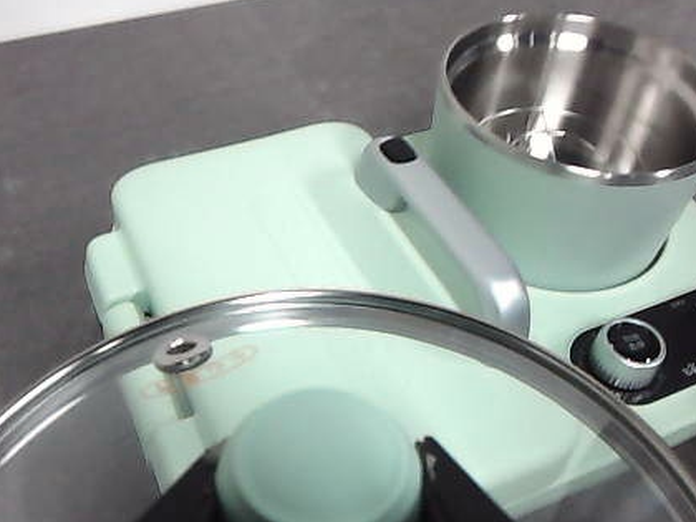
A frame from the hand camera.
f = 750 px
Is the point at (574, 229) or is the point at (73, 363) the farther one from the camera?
point at (574, 229)

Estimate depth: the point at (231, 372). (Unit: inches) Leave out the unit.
7.1

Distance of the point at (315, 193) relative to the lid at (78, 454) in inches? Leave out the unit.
11.2

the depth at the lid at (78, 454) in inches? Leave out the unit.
6.4

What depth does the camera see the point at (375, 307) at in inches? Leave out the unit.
7.6

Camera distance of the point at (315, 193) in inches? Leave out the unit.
17.0

